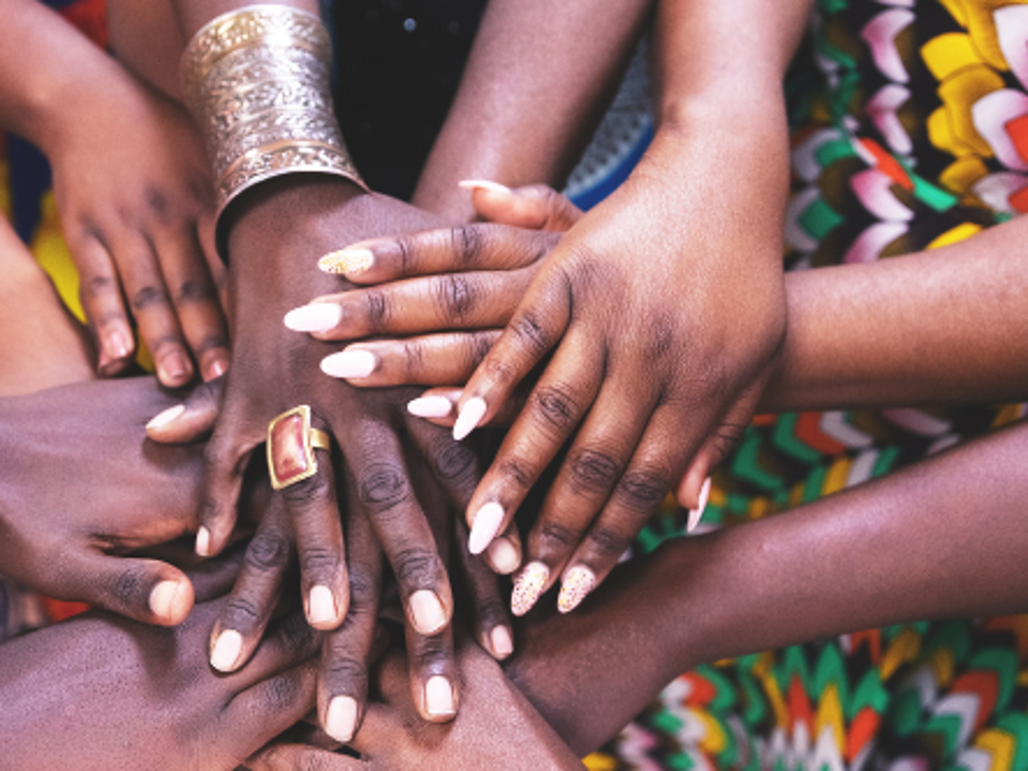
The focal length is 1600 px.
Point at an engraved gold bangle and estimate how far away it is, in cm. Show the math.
Location: (262, 98)
Edge pixels: (244, 10), (278, 174)
Span in the image = sqrt((278 - 244)**2 + (174 - 10)**2) = 167 px
Actual span ~ 5.8 cm
Depth = focal length * actual span / span in the image = 1600 * 5.8 / 167 = 55.6 cm
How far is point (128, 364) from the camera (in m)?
0.573
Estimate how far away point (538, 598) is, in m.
0.512
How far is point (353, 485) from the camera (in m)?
0.506
